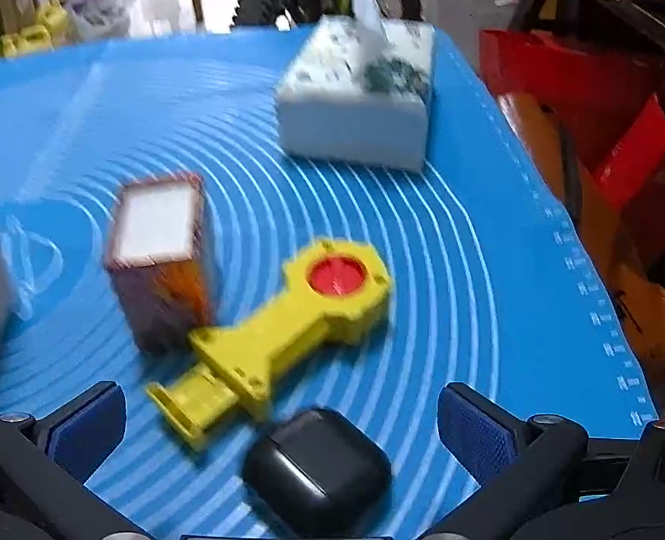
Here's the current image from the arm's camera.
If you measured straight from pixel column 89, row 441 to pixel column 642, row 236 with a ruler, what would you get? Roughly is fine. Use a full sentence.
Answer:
The distance of pixel column 89, row 441 from pixel column 642, row 236 is about 32 inches.
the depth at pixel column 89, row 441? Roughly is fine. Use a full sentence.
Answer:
The camera is separated from pixel column 89, row 441 by 4 inches.
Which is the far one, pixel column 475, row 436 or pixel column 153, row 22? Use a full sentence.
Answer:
Checking pixel column 475, row 436 against pixel column 153, row 22, the farther from the camera turns out to be pixel column 153, row 22.
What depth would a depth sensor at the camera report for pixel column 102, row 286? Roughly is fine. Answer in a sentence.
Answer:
The distance between the camera and pixel column 102, row 286 comes out to 10 inches.
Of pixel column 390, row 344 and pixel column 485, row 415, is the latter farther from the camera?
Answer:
no
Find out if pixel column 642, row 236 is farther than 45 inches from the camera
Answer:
no
